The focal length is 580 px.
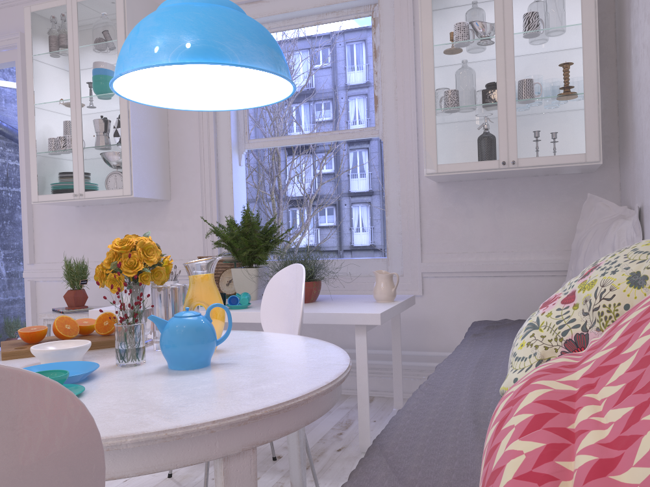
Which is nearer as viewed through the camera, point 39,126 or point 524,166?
point 524,166

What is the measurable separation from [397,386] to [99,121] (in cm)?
243

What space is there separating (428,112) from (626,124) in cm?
93

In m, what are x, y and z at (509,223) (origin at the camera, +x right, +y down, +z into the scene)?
(1.01, -0.11, 3.17)

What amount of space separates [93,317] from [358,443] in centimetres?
145

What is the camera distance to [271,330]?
7.68ft

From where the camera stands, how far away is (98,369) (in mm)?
1434

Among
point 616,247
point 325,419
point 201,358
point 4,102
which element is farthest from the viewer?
point 4,102

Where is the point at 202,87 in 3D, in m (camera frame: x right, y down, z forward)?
(-0.43, -0.56, 2.05)

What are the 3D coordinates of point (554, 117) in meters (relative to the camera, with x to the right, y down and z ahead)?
(1.08, -0.59, 2.71)

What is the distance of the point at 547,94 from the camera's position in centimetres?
272

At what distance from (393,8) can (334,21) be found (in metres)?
0.42

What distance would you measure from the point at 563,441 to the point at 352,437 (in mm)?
2162

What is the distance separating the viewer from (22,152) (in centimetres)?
433

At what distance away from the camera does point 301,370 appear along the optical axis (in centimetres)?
135

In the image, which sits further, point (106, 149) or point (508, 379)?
point (106, 149)

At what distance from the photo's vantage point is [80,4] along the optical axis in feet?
12.0

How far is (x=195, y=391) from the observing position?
1188mm

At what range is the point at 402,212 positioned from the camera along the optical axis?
133 inches

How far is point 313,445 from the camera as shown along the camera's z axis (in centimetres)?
261

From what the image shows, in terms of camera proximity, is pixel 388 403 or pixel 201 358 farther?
pixel 388 403

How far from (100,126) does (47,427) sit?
3.33m

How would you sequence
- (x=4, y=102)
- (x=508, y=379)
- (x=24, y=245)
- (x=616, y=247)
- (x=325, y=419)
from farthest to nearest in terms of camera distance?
(x=4, y=102), (x=24, y=245), (x=325, y=419), (x=616, y=247), (x=508, y=379)
